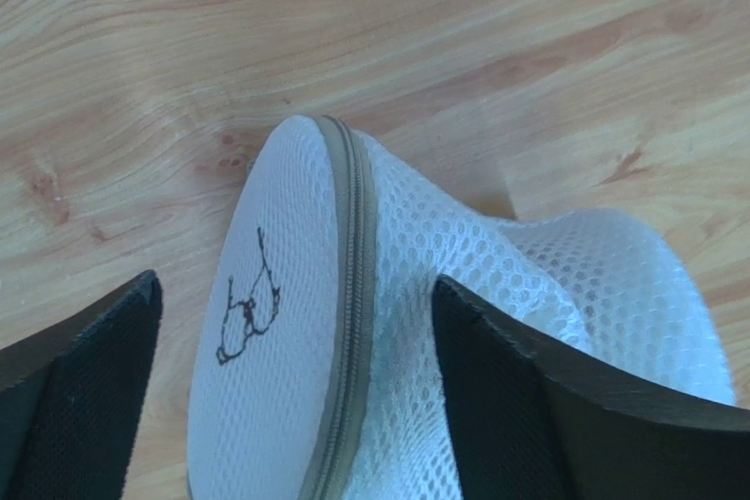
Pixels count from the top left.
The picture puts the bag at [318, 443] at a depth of 14 centimetres.
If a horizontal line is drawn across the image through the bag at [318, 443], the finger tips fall above it.
